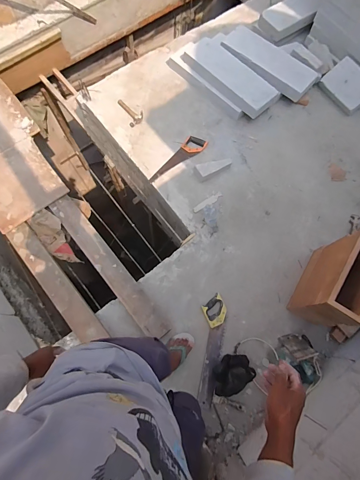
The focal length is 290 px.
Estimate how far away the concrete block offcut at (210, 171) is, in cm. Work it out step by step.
Endpoints: (198, 178), (230, 159)
True size ≈ 21.4 cm
Apparent size = √((230 − 198)² + (178 − 159)²) = 37 px
Depth = focal length × true size ÷ apparent size = 290 × 21.4 ÷ 37 = 167.7 cm
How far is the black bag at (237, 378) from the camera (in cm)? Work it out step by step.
Endpoints: (229, 354), (229, 397)
True size ≈ 20.1 cm
Apparent size = 397 − 354 = 43 px
Depth = focal length × true size ÷ apparent size = 290 × 20.1 ÷ 43 = 135.6 cm
